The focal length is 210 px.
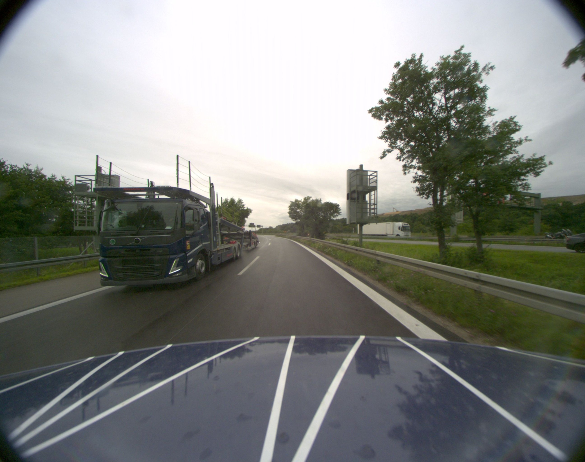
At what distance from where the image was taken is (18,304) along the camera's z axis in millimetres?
5692

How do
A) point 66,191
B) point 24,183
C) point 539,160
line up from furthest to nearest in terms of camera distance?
point 66,191
point 24,183
point 539,160

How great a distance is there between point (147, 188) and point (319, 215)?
29484 millimetres

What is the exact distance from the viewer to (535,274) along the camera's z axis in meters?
11.5

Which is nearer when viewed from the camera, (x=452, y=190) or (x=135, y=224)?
(x=135, y=224)

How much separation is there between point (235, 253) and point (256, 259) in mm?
1447

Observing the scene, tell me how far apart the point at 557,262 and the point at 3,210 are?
1904 inches

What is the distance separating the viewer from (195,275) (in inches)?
259

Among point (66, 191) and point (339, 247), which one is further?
point (66, 191)

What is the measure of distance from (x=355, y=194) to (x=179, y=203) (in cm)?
1055

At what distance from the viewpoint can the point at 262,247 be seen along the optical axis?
22217 mm

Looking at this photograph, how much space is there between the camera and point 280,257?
1307cm

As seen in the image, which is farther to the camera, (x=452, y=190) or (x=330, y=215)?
(x=330, y=215)

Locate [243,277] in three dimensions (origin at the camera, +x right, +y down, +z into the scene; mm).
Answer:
(-1915, 1687, 7882)

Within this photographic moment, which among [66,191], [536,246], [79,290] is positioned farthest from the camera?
[66,191]

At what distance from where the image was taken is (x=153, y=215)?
758cm

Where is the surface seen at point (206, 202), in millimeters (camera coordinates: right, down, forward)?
(-3237, -1149, 7622)

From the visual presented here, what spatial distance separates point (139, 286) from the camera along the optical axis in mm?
5760

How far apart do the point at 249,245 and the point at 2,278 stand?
487 inches

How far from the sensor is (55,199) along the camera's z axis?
30.9 meters

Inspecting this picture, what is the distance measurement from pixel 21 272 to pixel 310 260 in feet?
38.7

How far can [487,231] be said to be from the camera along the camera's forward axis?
43.4ft

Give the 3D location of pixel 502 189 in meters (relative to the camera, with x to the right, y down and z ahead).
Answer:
(11.73, -2.48, 11.53)
